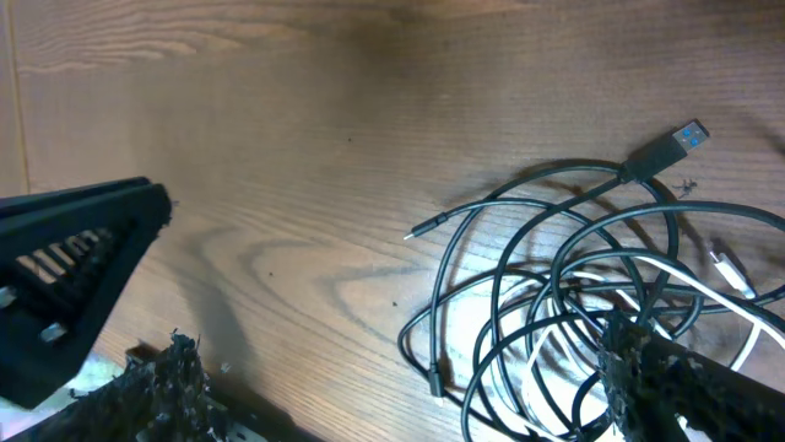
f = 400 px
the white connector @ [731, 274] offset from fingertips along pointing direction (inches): 4.2
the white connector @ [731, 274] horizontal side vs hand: right
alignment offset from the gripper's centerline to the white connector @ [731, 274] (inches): right 7.1, down 1.7
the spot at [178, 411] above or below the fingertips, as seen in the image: below
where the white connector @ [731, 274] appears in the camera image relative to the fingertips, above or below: above
